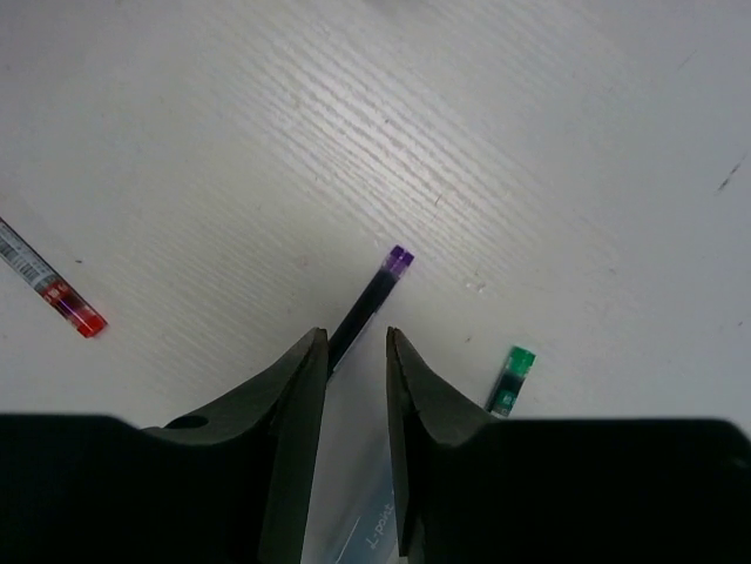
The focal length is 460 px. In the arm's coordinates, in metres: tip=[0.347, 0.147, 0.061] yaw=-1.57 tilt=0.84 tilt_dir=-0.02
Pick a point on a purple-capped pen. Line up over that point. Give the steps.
Purple-capped pen: at (378, 291)
Where the gripper would land: (359, 323)
Offset right in the image ≈ 0.008 m
Offset up in the image ≈ 0.013 m
Image right, in the arm's axes = (cos(yaw), sin(yaw)) = (cos(-1.57), sin(-1.57)) = (0.001, -1.000)
Image up, in the arm's axes = (-sin(yaw), cos(yaw)) = (1.000, 0.001)
Move = offset right * image right + offset up * image up = 0.008 * (0.001, -1.000) + 0.013 * (1.000, 0.001) = (0.013, -0.008) m
Target = tip + move = (0.347, 0.147) + (0.013, -0.008) = (0.360, 0.139) m
Distance to move = sqrt(0.013^2 + (-0.008)^2) = 0.015 m
Already lined up (within 0.02 m)? 0.015 < 0.02, so yes
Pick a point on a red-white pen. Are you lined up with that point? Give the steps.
Red-white pen: at (53, 294)
Where the gripper would land: (359, 323)
Offset right in the image ≈ -0.125 m
Offset up in the image ≈ 0.011 m
Image right, in the arm's axes = (cos(yaw), sin(yaw)) = (cos(-1.57), sin(-1.57)) = (0.001, -1.000)
Image up, in the arm's axes = (-sin(yaw), cos(yaw)) = (1.000, 0.001)
Move = offset right * image right + offset up * image up = -0.125 * (0.001, -1.000) + 0.011 * (1.000, 0.001) = (0.011, 0.125) m
Target = tip + move = (0.347, 0.147) + (0.011, 0.125) = (0.358, 0.272) m
Distance to move = sqrt(0.011^2 + 0.125^2) = 0.125 m
Lined up (within 0.02 m)? 0.125 >= 0.02, so no
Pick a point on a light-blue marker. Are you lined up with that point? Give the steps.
Light-blue marker: at (369, 531)
Where the gripper would land: (359, 323)
Offset right in the image ≈ 0.005 m
Offset up in the image ≈ -0.089 m
Image right, in the arm's axes = (cos(yaw), sin(yaw)) = (cos(-1.57), sin(-1.57)) = (0.001, -1.000)
Image up, in the arm's axes = (-sin(yaw), cos(yaw)) = (1.000, 0.001)
Move = offset right * image right + offset up * image up = 0.005 * (0.001, -1.000) + (-0.089) * (1.000, 0.001) = (-0.089, -0.005) m
Target = tip + move = (0.347, 0.147) + (-0.089, -0.005) = (0.258, 0.142) m
Distance to move = sqrt((-0.089)^2 + (-0.005)^2) = 0.089 m
Lined up (within 0.02 m)? 0.089 >= 0.02, so no
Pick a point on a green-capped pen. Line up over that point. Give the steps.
Green-capped pen: at (512, 376)
Where the gripper would land: (359, 323)
Offset right in the image ≈ 0.066 m
Offset up in the image ≈ -0.023 m
Image right, in the arm's axes = (cos(yaw), sin(yaw)) = (cos(-1.57), sin(-1.57)) = (0.001, -1.000)
Image up, in the arm's axes = (-sin(yaw), cos(yaw)) = (1.000, 0.001)
Move = offset right * image right + offset up * image up = 0.066 * (0.001, -1.000) + (-0.023) * (1.000, 0.001) = (-0.023, -0.066) m
Target = tip + move = (0.347, 0.147) + (-0.023, -0.066) = (0.324, 0.081) m
Distance to move = sqrt((-0.023)^2 + (-0.066)^2) = 0.070 m
Already lined up (within 0.02 m)? 0.070 >= 0.02, so no
